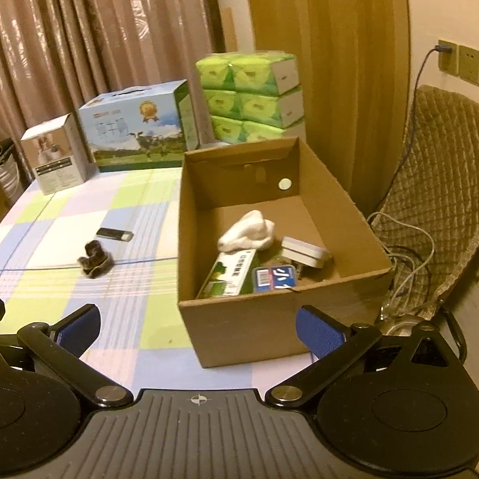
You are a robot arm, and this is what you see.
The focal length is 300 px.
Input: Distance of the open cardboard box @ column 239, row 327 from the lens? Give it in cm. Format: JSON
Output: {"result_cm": 28.2}
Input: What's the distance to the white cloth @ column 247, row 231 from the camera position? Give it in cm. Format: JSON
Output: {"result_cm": 42.9}
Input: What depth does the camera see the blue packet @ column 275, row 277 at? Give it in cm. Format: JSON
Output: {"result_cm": 35.7}
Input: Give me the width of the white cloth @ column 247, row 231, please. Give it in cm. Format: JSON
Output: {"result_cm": 5.3}
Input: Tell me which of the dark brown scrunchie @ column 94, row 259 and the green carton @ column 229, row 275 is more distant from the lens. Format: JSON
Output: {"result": "dark brown scrunchie"}
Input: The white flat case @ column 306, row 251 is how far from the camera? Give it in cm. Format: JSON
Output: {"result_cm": 38.5}
